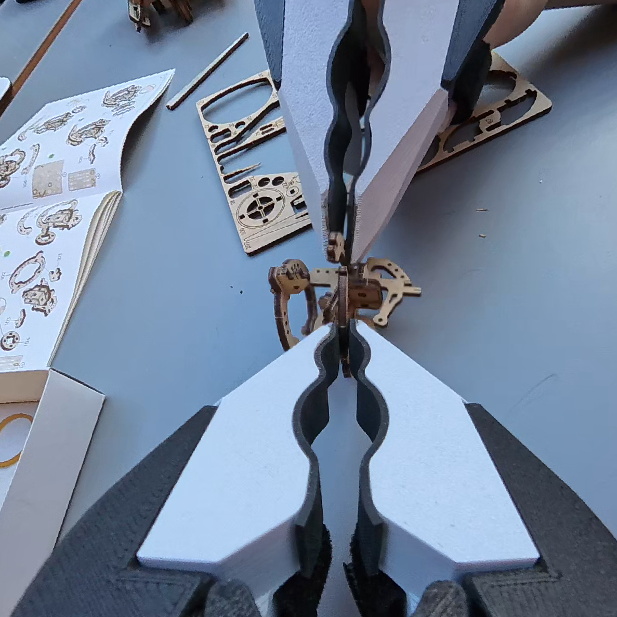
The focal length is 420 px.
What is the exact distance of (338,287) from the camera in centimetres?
15.1

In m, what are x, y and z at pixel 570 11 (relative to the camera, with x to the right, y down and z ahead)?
(0.162, -0.177, 0.268)

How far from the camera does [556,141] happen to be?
21.3 cm

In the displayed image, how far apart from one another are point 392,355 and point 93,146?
315 millimetres

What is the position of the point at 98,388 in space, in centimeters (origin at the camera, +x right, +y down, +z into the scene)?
(-10.7, 4.4, 22.4)

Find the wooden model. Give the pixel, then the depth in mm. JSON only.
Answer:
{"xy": [366, 292], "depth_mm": 160}

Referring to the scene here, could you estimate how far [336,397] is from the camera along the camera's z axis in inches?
6.84

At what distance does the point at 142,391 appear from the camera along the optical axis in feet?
0.697

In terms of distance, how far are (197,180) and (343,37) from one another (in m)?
0.163

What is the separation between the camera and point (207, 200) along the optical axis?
28.4 cm

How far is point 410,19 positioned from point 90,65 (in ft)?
1.386

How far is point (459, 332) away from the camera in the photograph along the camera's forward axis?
172 mm

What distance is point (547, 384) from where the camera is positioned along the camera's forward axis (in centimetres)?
14.7

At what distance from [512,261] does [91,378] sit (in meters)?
0.218

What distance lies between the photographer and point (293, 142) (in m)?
0.170
